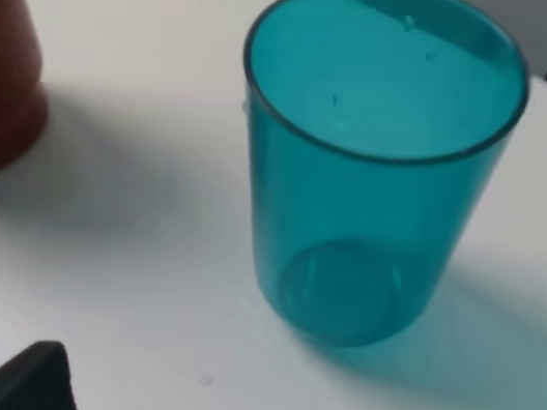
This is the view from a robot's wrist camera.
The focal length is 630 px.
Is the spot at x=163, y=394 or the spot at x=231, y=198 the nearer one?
the spot at x=163, y=394
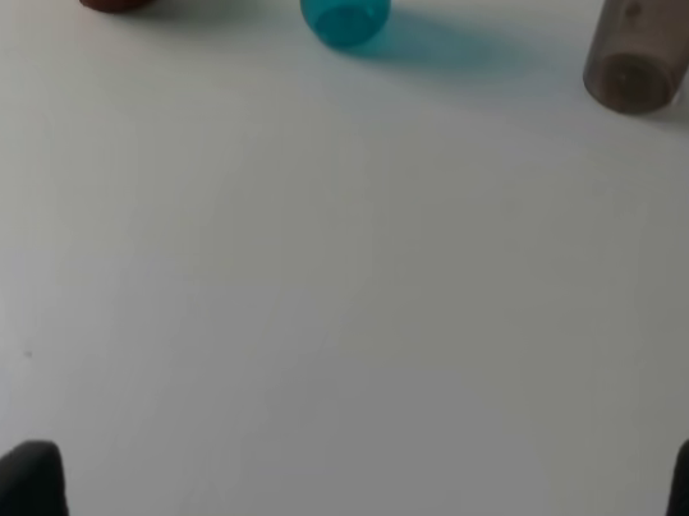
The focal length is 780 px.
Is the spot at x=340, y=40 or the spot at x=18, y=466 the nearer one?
the spot at x=18, y=466
